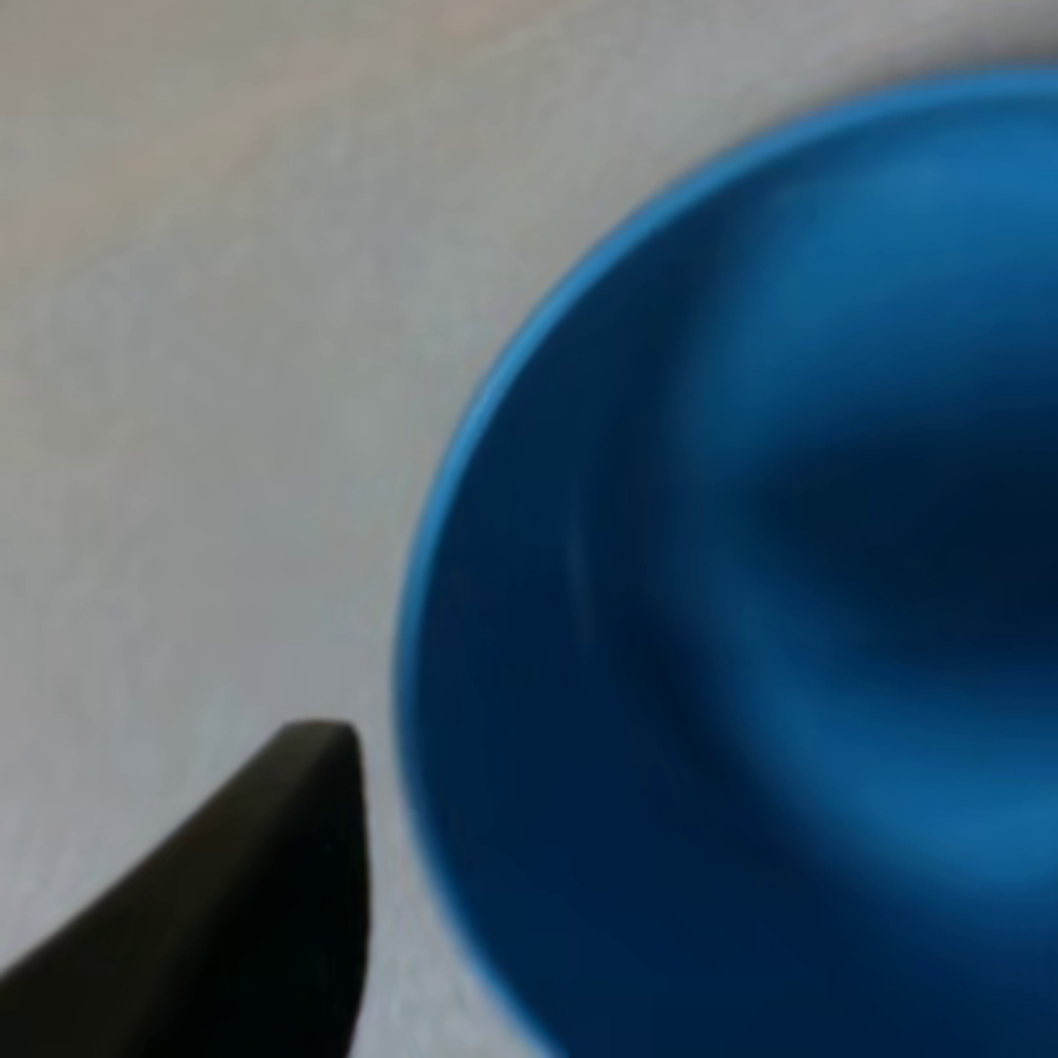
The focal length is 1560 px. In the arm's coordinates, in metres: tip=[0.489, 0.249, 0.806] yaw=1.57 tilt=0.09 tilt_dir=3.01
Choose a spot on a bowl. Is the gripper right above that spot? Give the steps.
Bowl: at (940, 541)
Where the gripper would land: (683, 513)
Offset right in the image ≈ 0.032 m
Offset up in the image ≈ -0.005 m
Image right, in the arm's axes = (cos(yaw), sin(yaw)) = (cos(1.57), sin(1.57)) = (0.001, 1.000)
Image up, in the arm's axes = (-sin(yaw), cos(yaw)) = (-1.000, 0.001)
Move = offset right * image right + offset up * image up = 0.032 * (0.001, 1.000) + (-0.005) * (-1.000, 0.001) = (0.005, 0.032) m
Target = tip + move = (0.489, 0.249) + (0.005, 0.032) = (0.494, 0.281) m
Length of the move = sqrt(0.005^2 + 0.032^2) = 0.032 m
Lined up (within 0.02 m)? 0.032 >= 0.02, so no
